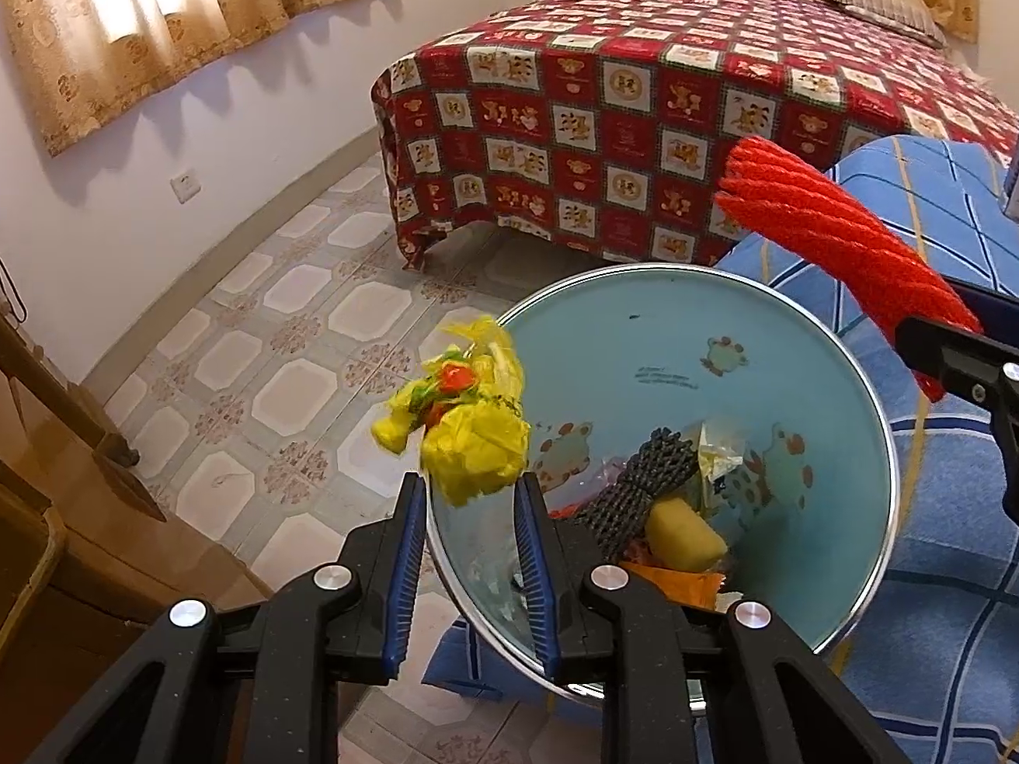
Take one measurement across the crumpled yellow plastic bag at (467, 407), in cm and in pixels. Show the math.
Physical size ≈ 3.1 cm
Edges: (426, 374), (526, 455)
Size in the image = √((526 - 426)² + (455 - 374)²) = 129 px
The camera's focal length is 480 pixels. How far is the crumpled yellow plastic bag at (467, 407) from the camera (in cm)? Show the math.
Depth = focal length · physical size / size in the image = 480 · 3.1 / 129 = 11.5 cm
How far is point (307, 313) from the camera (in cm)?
124.0
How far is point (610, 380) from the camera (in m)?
0.305
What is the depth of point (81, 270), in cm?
102.1
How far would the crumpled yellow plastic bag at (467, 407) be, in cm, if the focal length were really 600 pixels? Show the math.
Depth = focal length · physical size / size in the image = 600 · 3.1 / 129 = 14.4 cm
